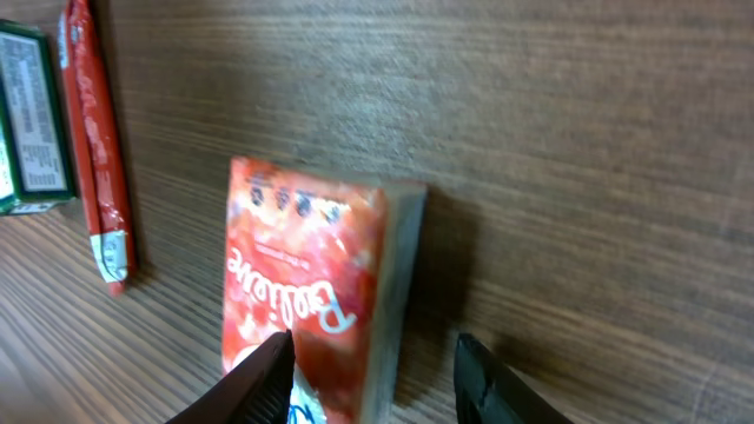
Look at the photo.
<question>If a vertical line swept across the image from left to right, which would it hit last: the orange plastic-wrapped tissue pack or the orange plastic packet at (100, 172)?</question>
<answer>the orange plastic-wrapped tissue pack</answer>
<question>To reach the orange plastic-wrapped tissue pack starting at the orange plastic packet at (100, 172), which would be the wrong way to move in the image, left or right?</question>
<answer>left</answer>
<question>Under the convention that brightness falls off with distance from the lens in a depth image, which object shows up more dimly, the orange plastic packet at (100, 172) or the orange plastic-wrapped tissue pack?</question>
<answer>the orange plastic packet</answer>
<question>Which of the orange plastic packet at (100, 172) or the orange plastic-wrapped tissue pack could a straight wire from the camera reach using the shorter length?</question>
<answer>the orange plastic-wrapped tissue pack</answer>
